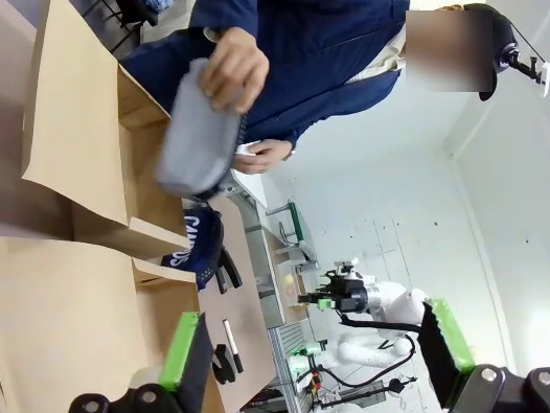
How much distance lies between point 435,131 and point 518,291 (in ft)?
5.51

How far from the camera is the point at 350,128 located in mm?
3265

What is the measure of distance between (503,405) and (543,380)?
14mm

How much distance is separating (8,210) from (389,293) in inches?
35.68

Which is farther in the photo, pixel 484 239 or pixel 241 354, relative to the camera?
pixel 484 239

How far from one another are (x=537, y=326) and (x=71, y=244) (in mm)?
3110

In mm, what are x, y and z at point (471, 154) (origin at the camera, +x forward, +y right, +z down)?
(3120, 1777, -488)

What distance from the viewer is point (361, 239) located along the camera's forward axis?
11.090ft

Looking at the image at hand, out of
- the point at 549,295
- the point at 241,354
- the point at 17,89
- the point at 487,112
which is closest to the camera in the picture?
the point at 17,89

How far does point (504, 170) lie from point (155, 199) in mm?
2845

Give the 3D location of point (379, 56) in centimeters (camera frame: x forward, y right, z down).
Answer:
(74.5, 21.8, -32.0)

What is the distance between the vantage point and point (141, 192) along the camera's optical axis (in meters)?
0.61

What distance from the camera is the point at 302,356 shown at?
2.10 metres

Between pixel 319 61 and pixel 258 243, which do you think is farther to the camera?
pixel 258 243

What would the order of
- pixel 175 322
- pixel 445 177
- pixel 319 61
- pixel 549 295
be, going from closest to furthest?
1. pixel 175 322
2. pixel 319 61
3. pixel 549 295
4. pixel 445 177

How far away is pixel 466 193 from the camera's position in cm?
334.5

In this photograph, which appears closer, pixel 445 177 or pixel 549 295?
pixel 549 295

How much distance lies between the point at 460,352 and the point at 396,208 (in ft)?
11.47

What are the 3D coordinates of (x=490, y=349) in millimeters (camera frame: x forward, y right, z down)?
(2803, 1894, 1263)

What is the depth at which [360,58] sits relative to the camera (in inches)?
29.08

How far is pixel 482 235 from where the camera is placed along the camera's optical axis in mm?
3147

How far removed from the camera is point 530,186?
227.3cm

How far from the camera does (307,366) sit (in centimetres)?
205.1
